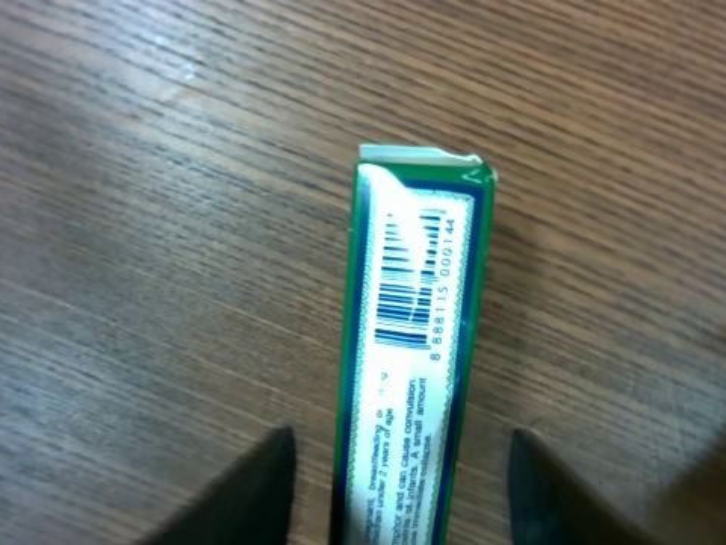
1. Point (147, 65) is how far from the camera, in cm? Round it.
12 centimetres.
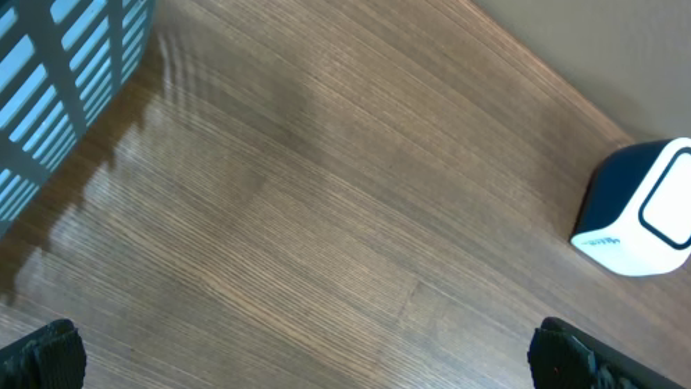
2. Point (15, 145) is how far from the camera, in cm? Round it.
18 centimetres.
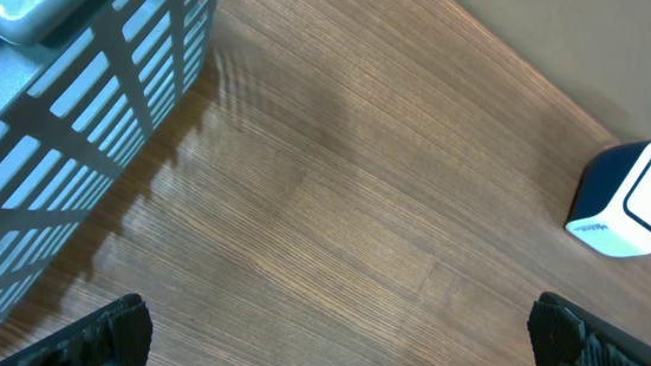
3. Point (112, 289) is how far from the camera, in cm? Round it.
32 centimetres.
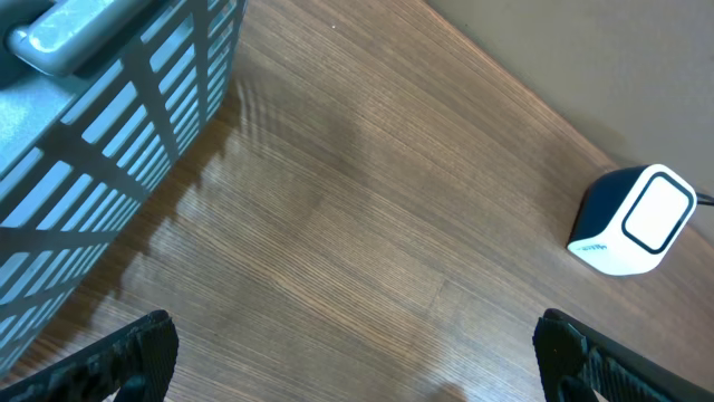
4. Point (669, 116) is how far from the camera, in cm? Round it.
42 centimetres.
